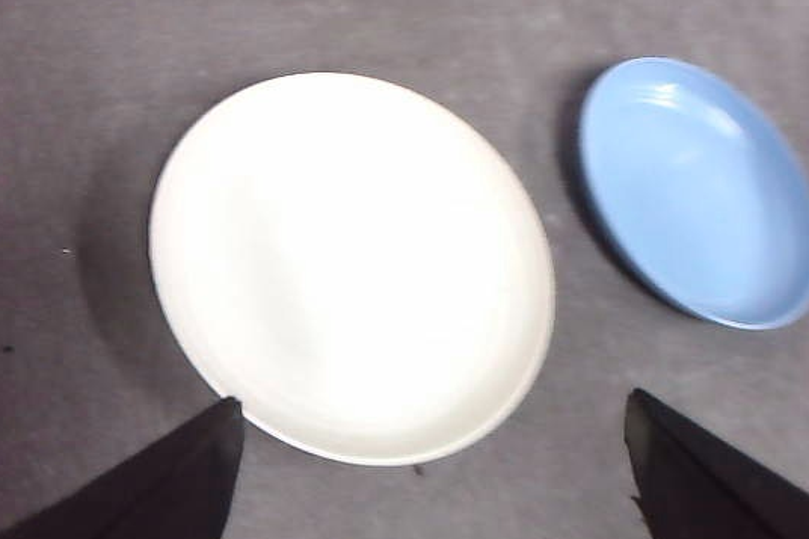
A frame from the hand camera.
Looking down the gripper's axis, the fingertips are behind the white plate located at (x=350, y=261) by 22cm.
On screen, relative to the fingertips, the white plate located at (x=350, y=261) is higher.
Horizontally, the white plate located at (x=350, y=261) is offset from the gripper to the left.
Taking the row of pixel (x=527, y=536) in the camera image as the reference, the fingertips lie above it.
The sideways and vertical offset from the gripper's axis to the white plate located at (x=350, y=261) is 4cm left and 6cm down.
